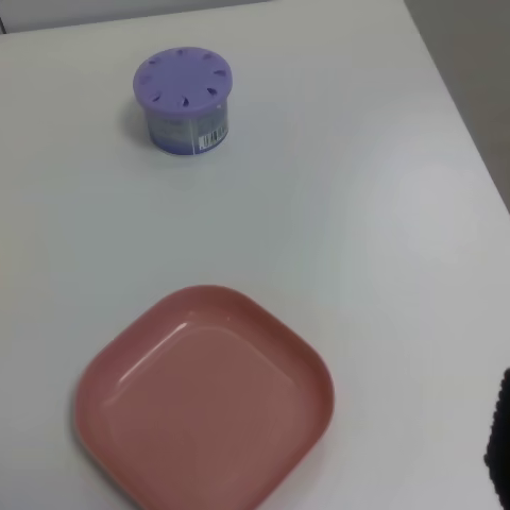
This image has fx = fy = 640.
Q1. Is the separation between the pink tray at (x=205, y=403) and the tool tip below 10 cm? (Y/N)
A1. N

